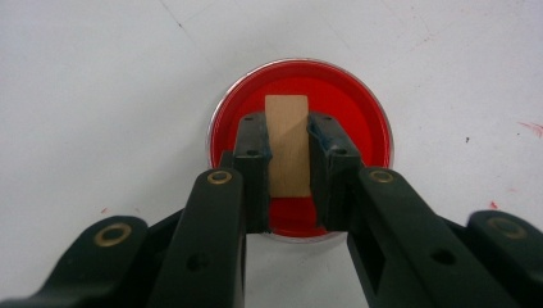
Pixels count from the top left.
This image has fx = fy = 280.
Estimate the distance from the camera to the wooden block at <286, 145>. In centimeters, please. Maybe 10.3 cm.
Range to the red dish at <357, 121>? In centimeters, please. The camera is 12.1 cm from the red dish at <357, 121>.
How far off is the point at <297, 148> from whoever took this picture? In centimeters, please. It's roughly 10.3 cm from the lens.
